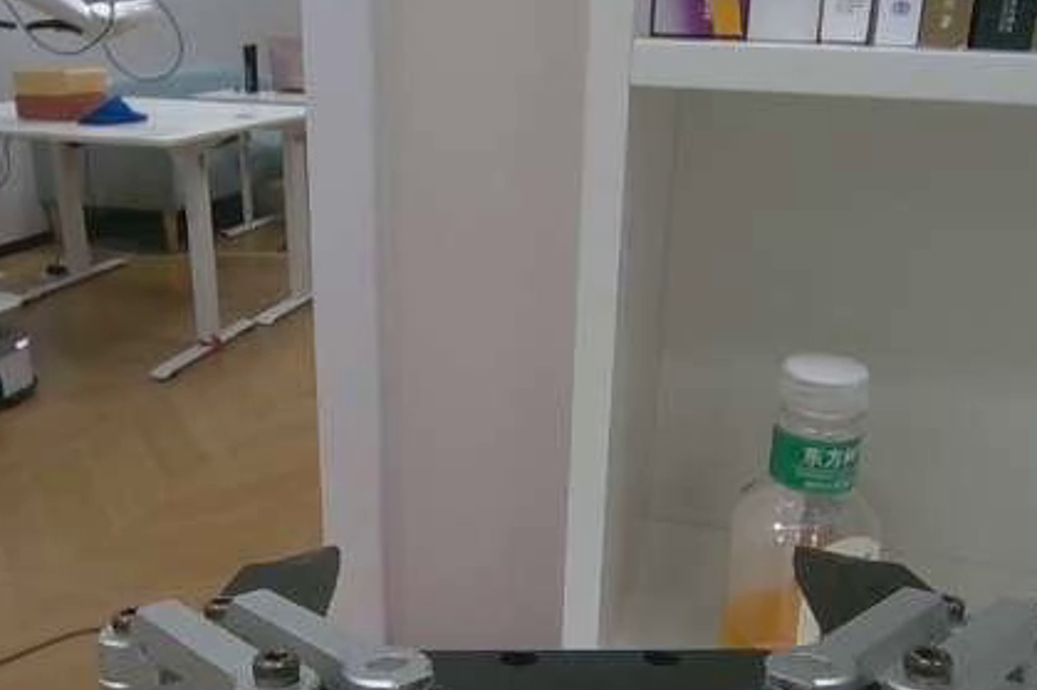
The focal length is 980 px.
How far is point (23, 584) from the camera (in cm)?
189.8
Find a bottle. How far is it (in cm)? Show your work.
Location: (808, 503)
Opposite edges: (742, 497), (870, 510)
Size in the image = sqrt((870 - 742)^2 + (510 - 497)^2) = 129 px
True size ≈ 5.9 cm
Depth = focal length * true size / size in the image = 980 * 5.9 / 129 = 44.8 cm
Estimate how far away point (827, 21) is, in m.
0.420
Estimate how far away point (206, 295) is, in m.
3.081
